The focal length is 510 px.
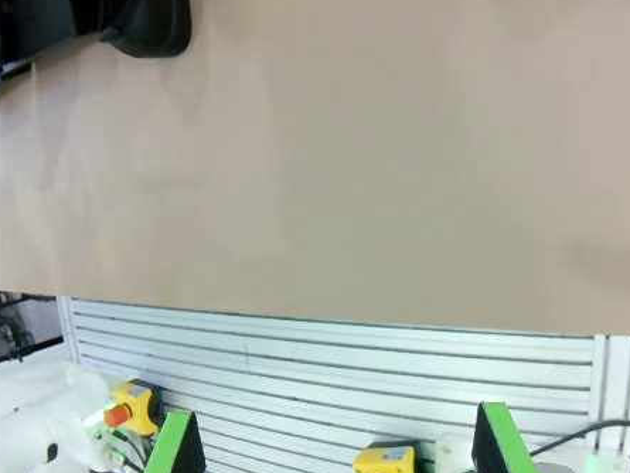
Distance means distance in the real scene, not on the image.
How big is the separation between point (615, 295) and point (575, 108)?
0.481ft

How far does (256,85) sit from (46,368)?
5.990ft

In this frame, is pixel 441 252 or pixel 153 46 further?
pixel 153 46

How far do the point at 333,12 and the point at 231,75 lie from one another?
0.423 ft

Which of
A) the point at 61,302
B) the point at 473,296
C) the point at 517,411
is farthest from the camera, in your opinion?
the point at 61,302

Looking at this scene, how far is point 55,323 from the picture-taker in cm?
238.5

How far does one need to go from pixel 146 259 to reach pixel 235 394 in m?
0.276

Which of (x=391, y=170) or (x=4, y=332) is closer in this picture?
(x=391, y=170)

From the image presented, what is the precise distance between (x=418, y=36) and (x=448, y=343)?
0.344 metres

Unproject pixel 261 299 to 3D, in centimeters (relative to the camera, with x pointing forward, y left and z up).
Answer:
(53.2, 5.6, -6.5)

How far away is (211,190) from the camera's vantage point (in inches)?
21.41

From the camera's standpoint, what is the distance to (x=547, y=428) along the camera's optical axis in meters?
0.520

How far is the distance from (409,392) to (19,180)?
0.703 metres

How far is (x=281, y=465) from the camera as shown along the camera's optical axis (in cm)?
74.6

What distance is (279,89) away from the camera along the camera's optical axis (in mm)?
481

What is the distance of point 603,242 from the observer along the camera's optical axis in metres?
0.351

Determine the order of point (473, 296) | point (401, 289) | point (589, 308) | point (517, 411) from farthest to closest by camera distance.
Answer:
1. point (517, 411)
2. point (401, 289)
3. point (473, 296)
4. point (589, 308)

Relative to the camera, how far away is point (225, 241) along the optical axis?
0.544 m

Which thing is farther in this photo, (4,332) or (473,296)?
(4,332)

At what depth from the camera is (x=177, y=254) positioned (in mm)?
585

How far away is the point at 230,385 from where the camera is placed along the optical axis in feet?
2.532

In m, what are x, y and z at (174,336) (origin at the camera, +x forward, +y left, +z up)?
(0.820, 0.232, -0.162)

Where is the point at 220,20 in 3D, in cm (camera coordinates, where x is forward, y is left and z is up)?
(50.5, 10.0, 22.7)
